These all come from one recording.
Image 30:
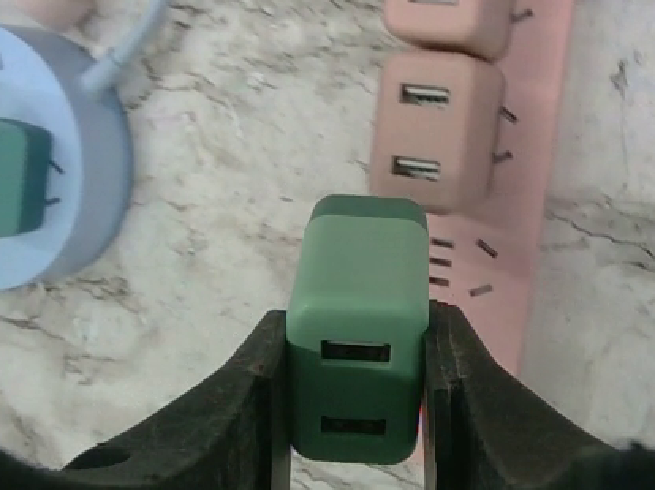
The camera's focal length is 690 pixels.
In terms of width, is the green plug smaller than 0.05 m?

yes

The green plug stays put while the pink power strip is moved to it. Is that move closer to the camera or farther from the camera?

closer

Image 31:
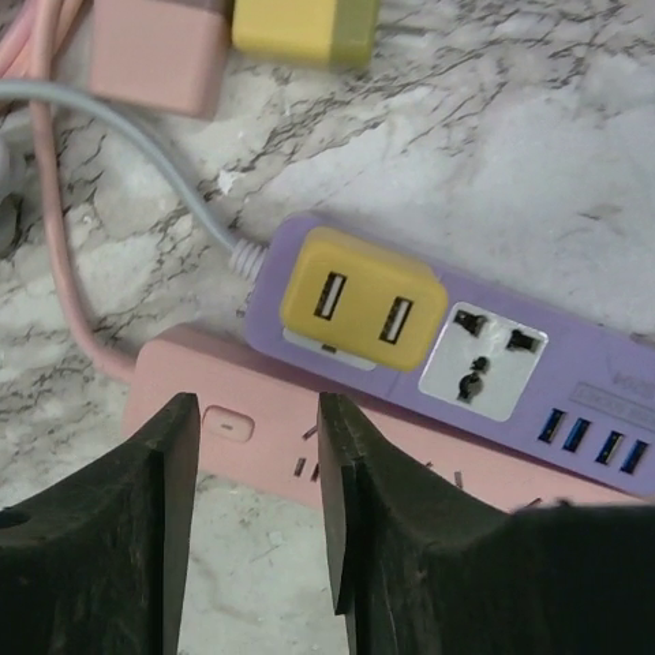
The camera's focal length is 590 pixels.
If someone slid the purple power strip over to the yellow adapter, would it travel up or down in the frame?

up

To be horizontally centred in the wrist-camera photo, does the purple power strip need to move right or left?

left

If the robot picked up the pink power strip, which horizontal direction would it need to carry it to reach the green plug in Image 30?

left

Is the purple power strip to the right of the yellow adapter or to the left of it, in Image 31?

right

